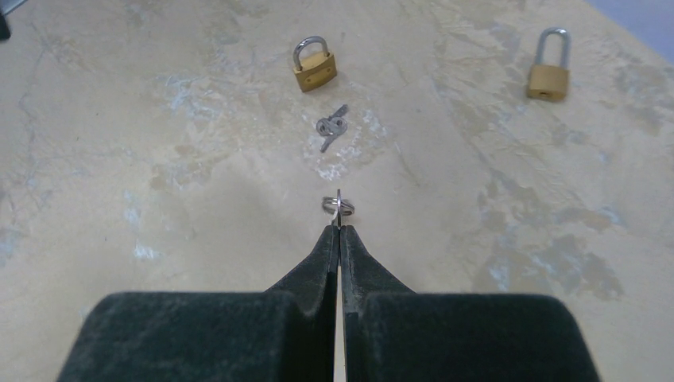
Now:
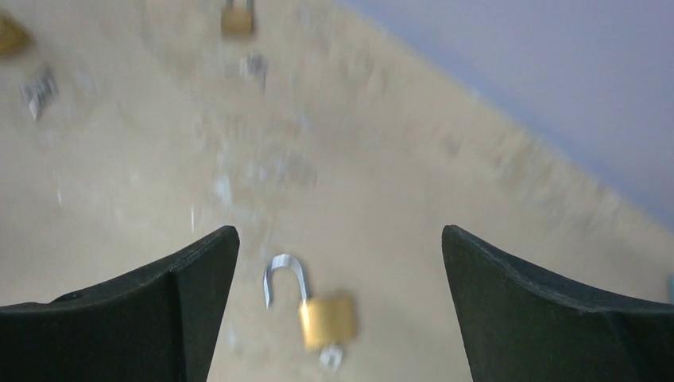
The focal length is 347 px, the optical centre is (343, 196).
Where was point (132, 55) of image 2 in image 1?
[425, 100]
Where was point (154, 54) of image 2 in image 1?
[448, 102]
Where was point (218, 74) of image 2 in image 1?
[516, 135]
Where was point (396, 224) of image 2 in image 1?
out of view
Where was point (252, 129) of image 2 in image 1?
[547, 208]
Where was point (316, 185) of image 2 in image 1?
[622, 301]
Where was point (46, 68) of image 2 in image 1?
[342, 102]
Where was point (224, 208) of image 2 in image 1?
hidden
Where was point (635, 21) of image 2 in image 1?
out of view
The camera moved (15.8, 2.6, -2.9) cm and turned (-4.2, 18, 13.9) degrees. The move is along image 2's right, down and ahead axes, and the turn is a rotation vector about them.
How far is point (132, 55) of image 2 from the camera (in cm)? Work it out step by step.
Same point in image 1: (425, 100)
Lens distortion: small
Corrected for the turn = (425, 100) rotated by (4.2, -18, -13.9) degrees = (287, 70)
Disparity in x = 287 - 132 = 155 px
Pixels from centre = 287 - 343 = -56 px
Depth = (focal length * move right - pixels from centre * move ahead) / disparity = (347 * 15.8 - (-56) * (-2.9)) / 155 = (5482.6 - 162.4) / 155 = 5320.2 / 155 = 34.3 cm
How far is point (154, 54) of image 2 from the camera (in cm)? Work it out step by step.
Same point in image 1: (448, 102)
Lens distortion: small
Corrected for the turn = (448, 102) rotated by (4.2, -18, -13.9) degrees = (310, 68)
Disparity in x = 310 - 154 = 156 px
Pixels from centre = 310 - 343 = -33 px
Depth = (focal length * move right - pixels from centre * move ahead) / disparity = (347 * 15.8 - (-33) * (-2.9)) / 156 = (5482.6 - 95.7) / 156 = 5386.9 / 156 = 34.5 cm
